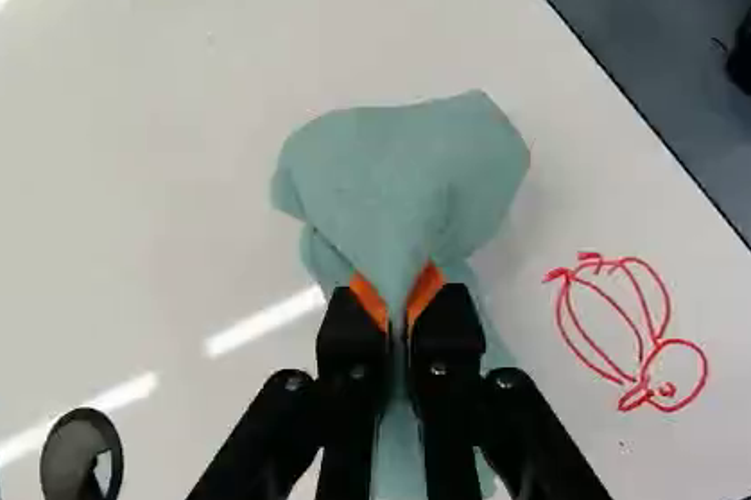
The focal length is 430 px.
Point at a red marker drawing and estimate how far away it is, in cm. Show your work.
Location: (630, 332)
Edge pixels: (577, 361), (672, 307)
Apparent span = √((672 - 577)² + (361 - 307)²) = 109 px
Physical span ≈ 6.4 cm
Distance = focal length × physical span / apparent span = 430 × 6.4 / 109 = 25.2 cm
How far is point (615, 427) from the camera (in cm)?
24.8
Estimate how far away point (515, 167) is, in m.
0.20
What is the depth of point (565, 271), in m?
0.28
